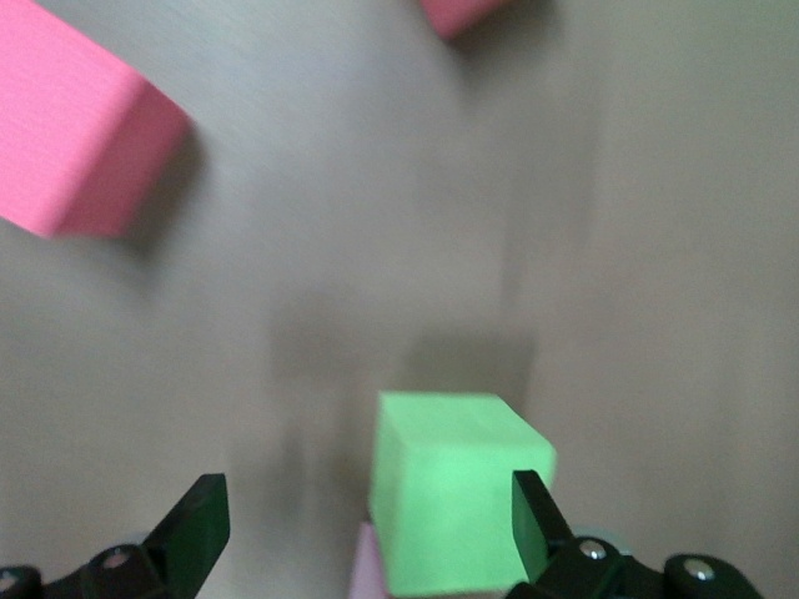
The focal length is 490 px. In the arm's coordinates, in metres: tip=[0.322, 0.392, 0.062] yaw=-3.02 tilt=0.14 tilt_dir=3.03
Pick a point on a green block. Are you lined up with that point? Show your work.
Green block: at (457, 479)
Going straight down, the gripper lands at: (359, 407)
Error right in the image ≈ 0.030 m
Error up in the image ≈ -0.003 m
Image right, in the arm's axes = (cos(yaw), sin(yaw)) = (cos(-3.02), sin(-3.02)) = (-0.993, -0.121)
Image up, in the arm's axes = (-sin(yaw), cos(yaw)) = (0.121, -0.993)
Move = error right × image right + error up × image up = 0.030 × (-0.993, -0.121) + (-0.003) × (0.121, -0.993) = (-0.030, -0.001) m
Target = tip + move = (0.322, 0.392) + (-0.030, -0.001) = (0.292, 0.391) m
Length of the move = √((-0.030)² + (-0.001)²) = 0.030 m
Lined up (within 0.02 m)? 0.030 ≥ 0.02, so no
